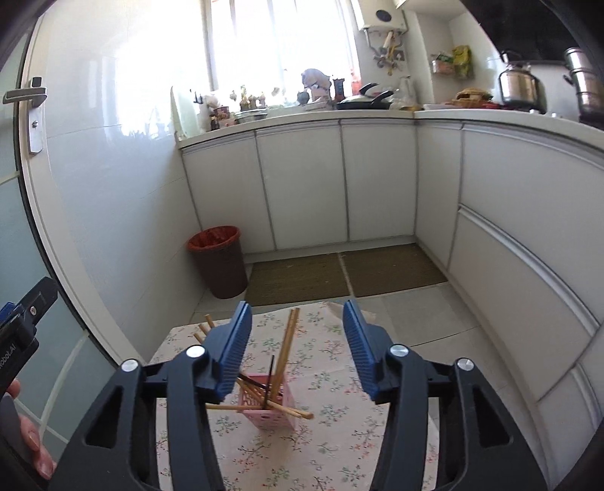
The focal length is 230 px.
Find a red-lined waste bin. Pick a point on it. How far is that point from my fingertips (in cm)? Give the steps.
Where the fingertips would meet: at (300, 314), depth ≈ 12.9 cm
Red-lined waste bin: at (214, 247), depth ≈ 94.5 cm
Forward = object depth − fingertip depth = 94.5 − 12.9 = 81.6 cm
Right of the fingertips ≈ -35.4 cm
Down from the fingertips ≈ -4.4 cm
Total distance = √(forward² + right² + down²) = √(81.6² + (-35.4)² + (-4.4)²) = 89.1 cm
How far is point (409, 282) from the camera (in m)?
1.01
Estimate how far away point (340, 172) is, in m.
1.07
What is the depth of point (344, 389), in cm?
38.5
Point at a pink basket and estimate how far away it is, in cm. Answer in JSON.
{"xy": [263, 418], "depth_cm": 29.8}
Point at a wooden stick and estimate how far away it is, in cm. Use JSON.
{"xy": [292, 321], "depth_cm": 33.4}
